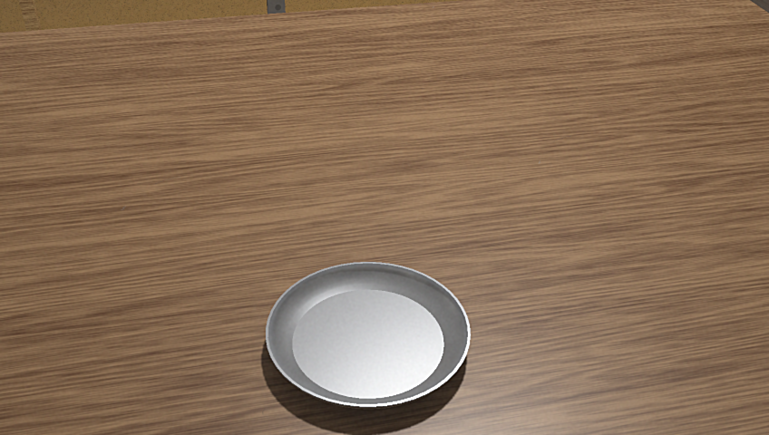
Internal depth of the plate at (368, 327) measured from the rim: 1.3 centimetres
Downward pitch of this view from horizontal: 37°
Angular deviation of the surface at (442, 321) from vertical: 67°
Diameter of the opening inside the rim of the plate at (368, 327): 14.3 centimetres
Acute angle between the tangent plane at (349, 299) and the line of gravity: 90°
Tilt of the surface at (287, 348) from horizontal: 23°
